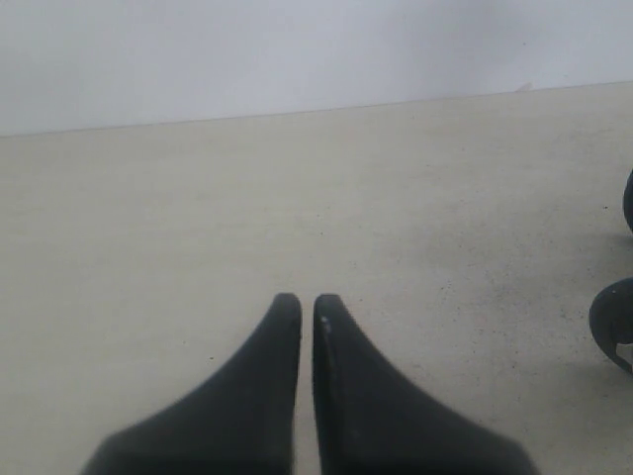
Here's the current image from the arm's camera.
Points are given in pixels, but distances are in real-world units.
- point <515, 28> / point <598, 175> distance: 22.9cm.
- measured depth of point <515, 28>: 58.7cm.
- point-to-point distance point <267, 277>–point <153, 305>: 8.6cm.
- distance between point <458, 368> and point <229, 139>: 39.1cm.
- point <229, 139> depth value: 58.5cm.
